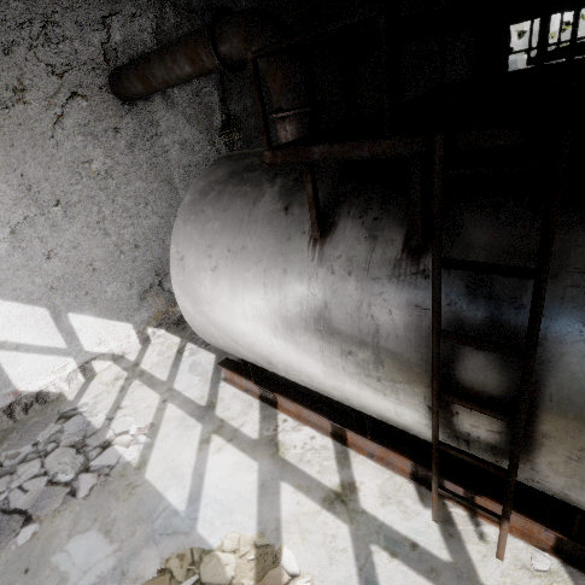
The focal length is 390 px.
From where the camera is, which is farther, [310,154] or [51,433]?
[51,433]

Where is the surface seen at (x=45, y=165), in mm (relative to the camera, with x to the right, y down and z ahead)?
(-4416, -2248, 6596)

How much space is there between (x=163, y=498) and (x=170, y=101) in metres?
7.63

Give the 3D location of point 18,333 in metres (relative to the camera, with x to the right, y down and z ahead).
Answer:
(-5.06, 0.76, 6.68)

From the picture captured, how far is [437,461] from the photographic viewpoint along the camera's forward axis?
3.67 m

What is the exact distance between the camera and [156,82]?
6402mm

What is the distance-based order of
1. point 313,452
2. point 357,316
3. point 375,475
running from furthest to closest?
point 313,452
point 375,475
point 357,316

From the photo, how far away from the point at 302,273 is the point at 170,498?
11.6 ft

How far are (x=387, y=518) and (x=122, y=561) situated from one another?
3147 millimetres

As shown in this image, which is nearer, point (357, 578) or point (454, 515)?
point (357, 578)

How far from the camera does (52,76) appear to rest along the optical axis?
647 cm

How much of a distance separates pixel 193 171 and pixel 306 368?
6249mm

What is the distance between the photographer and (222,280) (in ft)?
16.4

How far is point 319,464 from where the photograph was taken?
5.15 meters

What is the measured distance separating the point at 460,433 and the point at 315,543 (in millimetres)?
2091

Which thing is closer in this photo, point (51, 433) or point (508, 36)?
point (51, 433)

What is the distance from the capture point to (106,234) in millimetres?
7631

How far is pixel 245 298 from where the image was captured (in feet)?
15.6

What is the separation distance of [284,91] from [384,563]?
5.47 m

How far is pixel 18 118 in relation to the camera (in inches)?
244

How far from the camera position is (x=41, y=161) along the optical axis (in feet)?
21.5

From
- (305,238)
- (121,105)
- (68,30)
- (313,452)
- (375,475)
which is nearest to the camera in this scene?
(305,238)

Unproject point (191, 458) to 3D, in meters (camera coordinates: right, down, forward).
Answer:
(-1.51, 2.47, 5.52)
